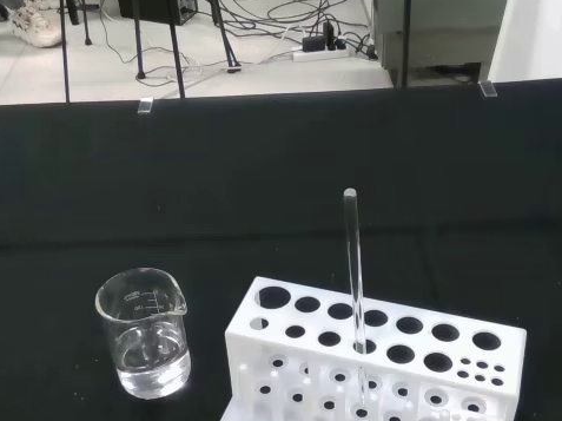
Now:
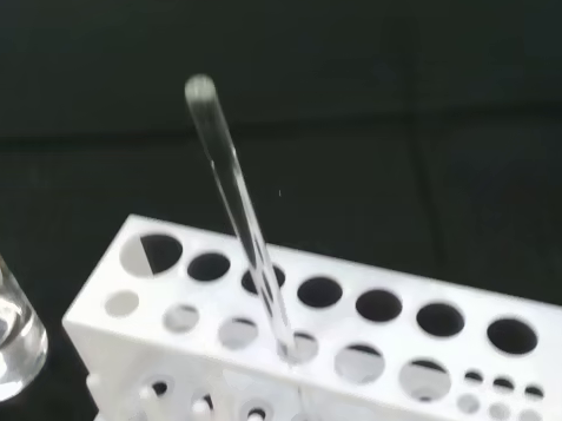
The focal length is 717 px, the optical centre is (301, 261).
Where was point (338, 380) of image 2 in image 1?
[389, 361]
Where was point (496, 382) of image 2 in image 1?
[478, 364]
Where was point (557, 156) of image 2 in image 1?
[517, 254]
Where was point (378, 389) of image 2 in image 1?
[411, 366]
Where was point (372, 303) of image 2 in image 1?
[405, 325]
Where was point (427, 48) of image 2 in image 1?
[427, 184]
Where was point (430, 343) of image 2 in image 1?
[440, 343]
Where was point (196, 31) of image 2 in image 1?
[266, 170]
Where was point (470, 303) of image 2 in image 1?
[462, 324]
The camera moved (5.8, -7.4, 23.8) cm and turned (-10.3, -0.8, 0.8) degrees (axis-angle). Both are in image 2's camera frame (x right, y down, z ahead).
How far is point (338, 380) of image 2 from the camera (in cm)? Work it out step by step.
In image 1: (389, 361)
Lens distortion: small
Corrected for the turn = (389, 361) rotated by (10.3, 0.8, -0.8) degrees = (399, 230)
Parallax in y = 230 - 380 = -150 px
Pixels from centre = 230 - 261 = -31 px
Depth = (focal length * move down - pixels from centre * move ahead) / parallax = (717 * (-7.4) - (-31) * 23.8) / (-150) = (-5305.8 - (-737.8)) / (-150) = -4568 / (-150) = 30.5 cm
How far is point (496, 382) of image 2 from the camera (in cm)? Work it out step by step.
In image 1: (478, 364)
Lens distortion: small
Corrected for the turn = (478, 364) rotated by (10.3, 0.8, -0.8) degrees = (488, 232)
Parallax in y = 232 - 382 = -150 px
Pixels from centre = 232 - 261 = -29 px
Depth = (focal length * move down - pixels from centre * move ahead) / parallax = (717 * (-7.4) - (-29) * 23.8) / (-150) = (-5305.8 - (-690.2)) / (-150) = -4615.6 / (-150) = 30.8 cm
